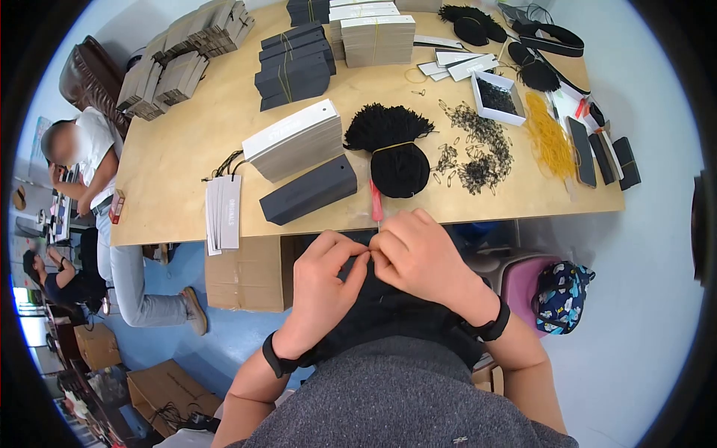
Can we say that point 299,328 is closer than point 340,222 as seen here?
Yes

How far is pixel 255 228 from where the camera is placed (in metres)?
0.343

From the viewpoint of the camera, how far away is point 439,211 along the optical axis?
1.067 feet

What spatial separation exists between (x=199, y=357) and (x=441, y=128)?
1.641 meters

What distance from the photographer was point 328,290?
0.760 ft

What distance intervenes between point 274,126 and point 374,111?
0.497 ft

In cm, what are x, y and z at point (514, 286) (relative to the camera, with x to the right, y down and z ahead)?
(45.8, 16.9, 55.3)

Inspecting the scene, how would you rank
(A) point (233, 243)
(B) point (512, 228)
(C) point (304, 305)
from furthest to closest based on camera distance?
(B) point (512, 228) > (A) point (233, 243) > (C) point (304, 305)

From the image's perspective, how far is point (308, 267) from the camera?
0.231m

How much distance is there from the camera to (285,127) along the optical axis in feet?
0.832

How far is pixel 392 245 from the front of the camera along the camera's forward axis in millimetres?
240

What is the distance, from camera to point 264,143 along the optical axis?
252 millimetres

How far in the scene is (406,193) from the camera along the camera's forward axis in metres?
0.294

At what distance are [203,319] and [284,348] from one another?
47.39 inches

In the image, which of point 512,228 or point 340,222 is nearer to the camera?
point 340,222

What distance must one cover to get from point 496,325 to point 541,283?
0.474m

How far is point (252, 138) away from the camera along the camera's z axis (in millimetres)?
256

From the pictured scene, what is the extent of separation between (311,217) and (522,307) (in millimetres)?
654

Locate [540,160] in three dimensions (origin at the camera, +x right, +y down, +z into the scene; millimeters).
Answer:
(343, -131, 322)

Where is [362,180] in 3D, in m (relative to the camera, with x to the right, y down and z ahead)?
(0.004, -0.073, 0.338)

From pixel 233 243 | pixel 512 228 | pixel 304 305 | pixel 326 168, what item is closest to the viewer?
pixel 304 305

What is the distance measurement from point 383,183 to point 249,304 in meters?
0.700

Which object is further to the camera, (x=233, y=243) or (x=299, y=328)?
(x=233, y=243)
